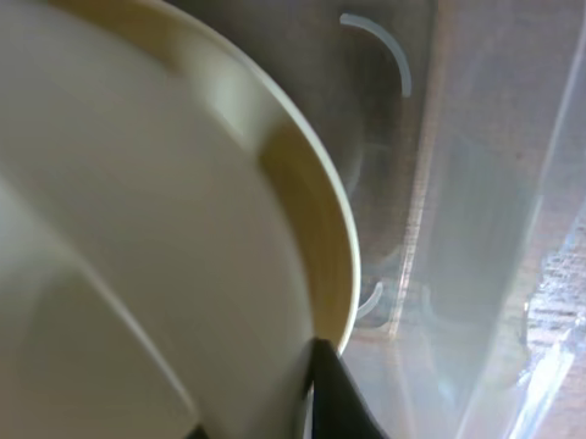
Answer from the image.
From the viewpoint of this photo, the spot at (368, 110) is 16.1 centimetres away.
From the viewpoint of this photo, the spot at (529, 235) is 17.7 centimetres away.
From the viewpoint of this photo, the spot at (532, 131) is 15.7 centimetres away.
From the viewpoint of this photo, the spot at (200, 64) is 14.9 centimetres away.
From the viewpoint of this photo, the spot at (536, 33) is 14.1 centimetres away.
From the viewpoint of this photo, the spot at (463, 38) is 14.5 centimetres away.
